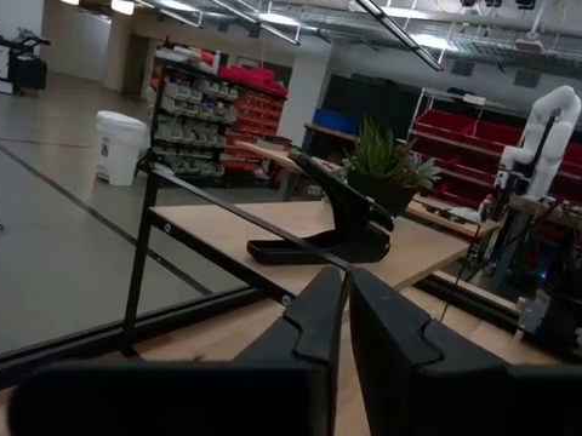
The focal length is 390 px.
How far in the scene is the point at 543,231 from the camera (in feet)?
7.358

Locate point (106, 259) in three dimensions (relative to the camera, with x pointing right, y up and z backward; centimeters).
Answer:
(-95.2, -21.7, -207.7)

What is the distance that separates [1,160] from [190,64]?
1729 millimetres

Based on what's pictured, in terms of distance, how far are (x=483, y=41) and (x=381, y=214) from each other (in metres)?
4.561

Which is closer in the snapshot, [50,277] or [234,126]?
[50,277]

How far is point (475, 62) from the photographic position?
4.137 metres

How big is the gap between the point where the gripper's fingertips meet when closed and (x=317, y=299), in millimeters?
29

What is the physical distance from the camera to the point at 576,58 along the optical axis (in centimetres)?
370.7

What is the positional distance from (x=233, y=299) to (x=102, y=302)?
1435mm

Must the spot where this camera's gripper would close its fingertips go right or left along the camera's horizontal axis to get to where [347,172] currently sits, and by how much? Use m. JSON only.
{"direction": "right", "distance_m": 0.065}

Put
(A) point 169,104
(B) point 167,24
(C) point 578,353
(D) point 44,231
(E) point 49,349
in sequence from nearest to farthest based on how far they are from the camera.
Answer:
(E) point 49,349 < (C) point 578,353 < (D) point 44,231 < (A) point 169,104 < (B) point 167,24

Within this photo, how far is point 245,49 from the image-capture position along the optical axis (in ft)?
14.635

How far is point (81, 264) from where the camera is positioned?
1.974 metres

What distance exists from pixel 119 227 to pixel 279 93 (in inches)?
97.82

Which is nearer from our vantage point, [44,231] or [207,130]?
[44,231]

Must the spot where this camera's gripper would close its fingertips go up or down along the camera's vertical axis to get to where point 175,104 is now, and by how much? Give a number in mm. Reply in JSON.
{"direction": "up", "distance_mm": 1098}

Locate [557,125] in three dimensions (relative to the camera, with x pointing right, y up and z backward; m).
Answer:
(1.385, 0.484, -1.952)

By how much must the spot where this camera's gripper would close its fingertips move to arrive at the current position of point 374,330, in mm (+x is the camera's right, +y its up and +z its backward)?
(0, -2, 32)

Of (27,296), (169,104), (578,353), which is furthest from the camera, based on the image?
(169,104)

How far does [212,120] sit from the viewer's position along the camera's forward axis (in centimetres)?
403.2

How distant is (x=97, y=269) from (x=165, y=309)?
1.723 m

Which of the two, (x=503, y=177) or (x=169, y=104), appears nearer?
(x=503, y=177)

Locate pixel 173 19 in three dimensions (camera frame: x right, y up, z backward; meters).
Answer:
(-1.280, 2.178, -4.388)

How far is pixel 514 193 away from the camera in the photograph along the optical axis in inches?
89.19

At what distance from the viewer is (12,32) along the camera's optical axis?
13.713ft

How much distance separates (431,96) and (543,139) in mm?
2401

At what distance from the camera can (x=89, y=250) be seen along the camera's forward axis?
212.5 centimetres
